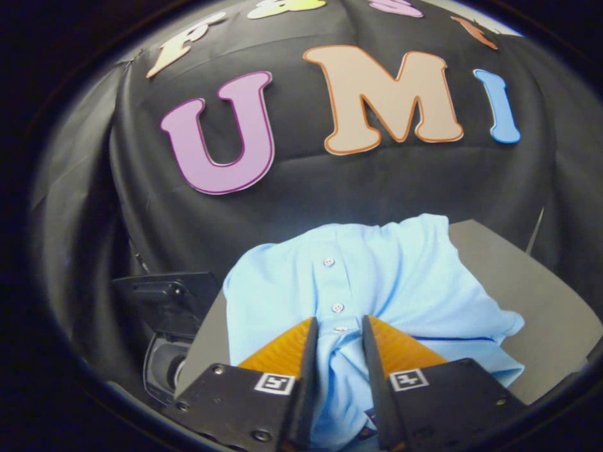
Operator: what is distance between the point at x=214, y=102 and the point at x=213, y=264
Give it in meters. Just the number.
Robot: 0.489
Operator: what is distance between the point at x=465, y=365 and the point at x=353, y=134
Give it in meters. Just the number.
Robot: 0.422
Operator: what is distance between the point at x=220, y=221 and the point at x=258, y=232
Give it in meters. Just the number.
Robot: 0.107
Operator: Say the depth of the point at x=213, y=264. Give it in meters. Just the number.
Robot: 0.568
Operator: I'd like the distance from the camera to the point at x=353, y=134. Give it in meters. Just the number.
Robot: 0.365
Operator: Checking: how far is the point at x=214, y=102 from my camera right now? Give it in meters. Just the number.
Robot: 0.366
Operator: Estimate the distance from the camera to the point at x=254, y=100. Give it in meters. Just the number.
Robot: 0.355
